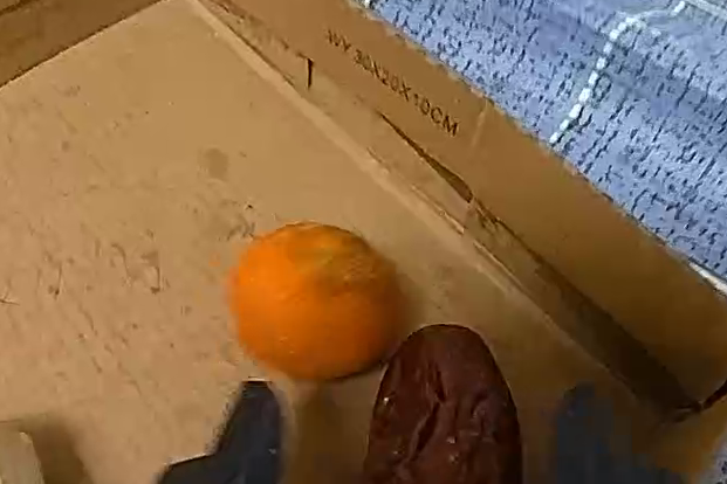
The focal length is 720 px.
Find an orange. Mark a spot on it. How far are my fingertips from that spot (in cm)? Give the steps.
Where the fingertips would meet: at (421, 409), depth ≈ 12.9 cm
Orange: at (311, 295), depth ≈ 13.1 cm
Forward = object depth − fingertip depth = 13.1 − 12.9 = 0.2 cm
Right of the fingertips ≈ -2.0 cm
Down from the fingertips ≈ -2.1 cm
Straight-line distance = √(forward² + right² + down²) = √(0.2² + (-2.0)² + (-2.1)²) = 2.9 cm
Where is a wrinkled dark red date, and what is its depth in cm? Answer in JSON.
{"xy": [441, 475], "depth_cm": 11.3}
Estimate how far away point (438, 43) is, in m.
0.21
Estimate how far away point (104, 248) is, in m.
0.16
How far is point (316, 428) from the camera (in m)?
0.14
